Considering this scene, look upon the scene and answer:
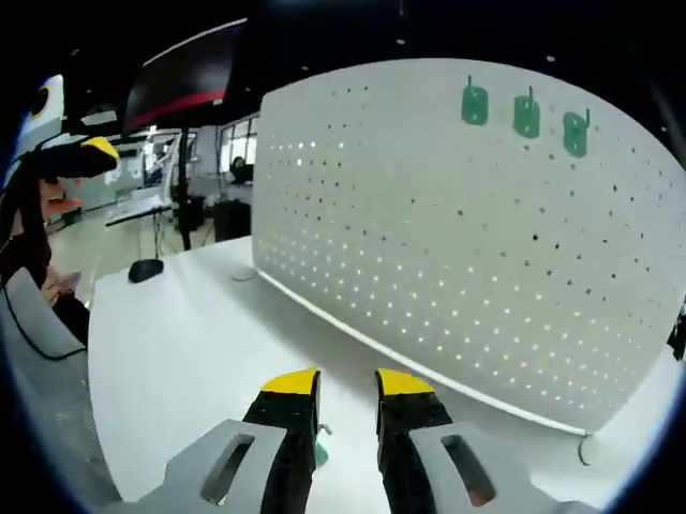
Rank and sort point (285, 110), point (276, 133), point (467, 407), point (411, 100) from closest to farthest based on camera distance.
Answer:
point (411, 100) < point (467, 407) < point (285, 110) < point (276, 133)

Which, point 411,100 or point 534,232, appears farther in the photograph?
point 411,100

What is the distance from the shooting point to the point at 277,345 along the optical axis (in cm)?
28.3

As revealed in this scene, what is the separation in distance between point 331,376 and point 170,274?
0.41 m

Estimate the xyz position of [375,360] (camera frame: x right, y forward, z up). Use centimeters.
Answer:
(3.8, 28.0, -12.5)

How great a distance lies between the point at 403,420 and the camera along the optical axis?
0.210 ft

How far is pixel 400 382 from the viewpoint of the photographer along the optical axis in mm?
91

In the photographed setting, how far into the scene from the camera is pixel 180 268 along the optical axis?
0.43m

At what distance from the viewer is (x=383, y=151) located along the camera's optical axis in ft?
0.74

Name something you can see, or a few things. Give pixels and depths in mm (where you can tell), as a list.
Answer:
- black mouse (145, 270)
- white table (182, 353): 226 mm
- dark monitor (182, 80)
- white pegboard (461, 246): 201 mm
- loose green hook (319, 448)

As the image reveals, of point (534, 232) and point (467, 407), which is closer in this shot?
point (534, 232)

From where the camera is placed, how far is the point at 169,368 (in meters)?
0.20

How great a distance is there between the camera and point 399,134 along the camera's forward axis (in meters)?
0.21

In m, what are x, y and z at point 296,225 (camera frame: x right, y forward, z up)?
(-0.078, 0.342, 0.062)

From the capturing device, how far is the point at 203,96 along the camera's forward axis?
1.419 feet

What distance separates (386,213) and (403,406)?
20.5 cm

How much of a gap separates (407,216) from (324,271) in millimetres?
151

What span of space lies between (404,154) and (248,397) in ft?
1.01
